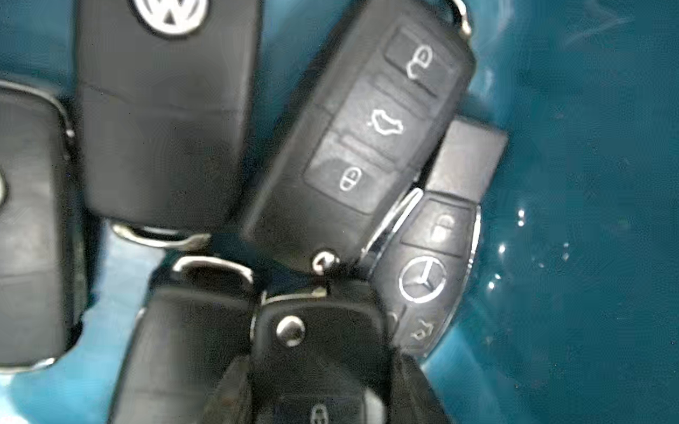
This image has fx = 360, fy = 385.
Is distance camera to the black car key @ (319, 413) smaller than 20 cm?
Yes.
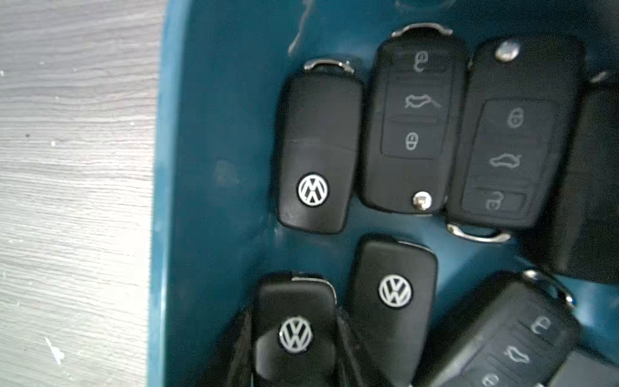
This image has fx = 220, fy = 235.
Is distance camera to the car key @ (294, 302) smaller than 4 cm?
No.
